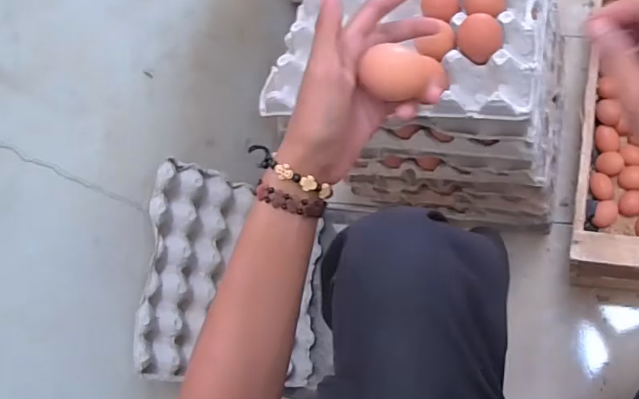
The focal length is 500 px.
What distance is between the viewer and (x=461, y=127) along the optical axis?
1.604ft

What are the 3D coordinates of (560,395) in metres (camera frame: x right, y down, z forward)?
(0.361, 0.315, 0.671)

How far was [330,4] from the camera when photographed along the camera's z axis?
0.306m

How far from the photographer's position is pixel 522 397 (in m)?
0.694

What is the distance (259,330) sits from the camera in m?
0.337

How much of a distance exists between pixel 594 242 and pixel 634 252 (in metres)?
0.055

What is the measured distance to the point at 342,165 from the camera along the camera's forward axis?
347 mm

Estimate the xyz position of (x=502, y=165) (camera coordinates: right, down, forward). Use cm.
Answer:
(20.7, -4.0, 53.7)

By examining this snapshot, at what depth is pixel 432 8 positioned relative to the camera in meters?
0.472

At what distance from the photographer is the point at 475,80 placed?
1.511 ft

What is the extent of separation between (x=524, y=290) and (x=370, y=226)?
18.89 inches

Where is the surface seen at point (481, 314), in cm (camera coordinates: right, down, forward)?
(13.3, 9.7, 39.3)

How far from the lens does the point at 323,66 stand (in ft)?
0.996

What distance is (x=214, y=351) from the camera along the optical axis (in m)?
0.338
